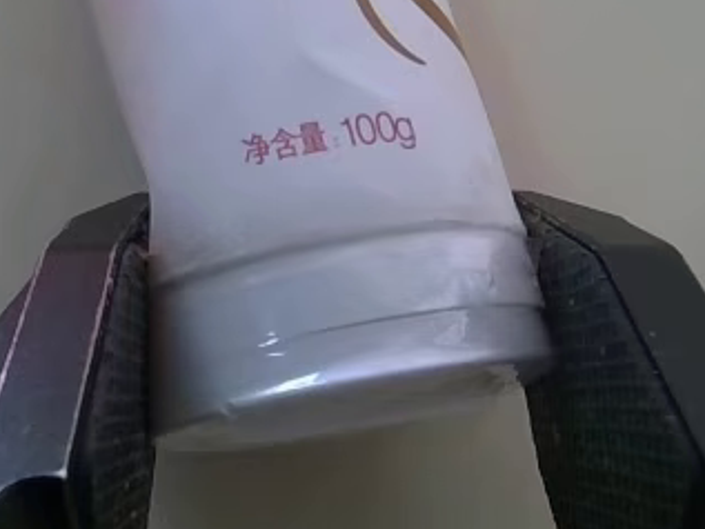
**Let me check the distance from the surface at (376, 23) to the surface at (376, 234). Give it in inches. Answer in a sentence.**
In the real scene, the surface at (376, 23) and the surface at (376, 234) are separated by 1 in, point to point.

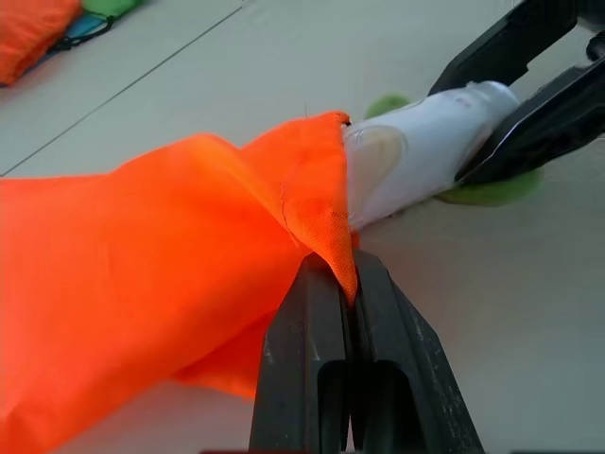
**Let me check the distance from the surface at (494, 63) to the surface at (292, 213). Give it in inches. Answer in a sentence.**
In the real scene, the surface at (494, 63) and the surface at (292, 213) are separated by 5 in, point to point.

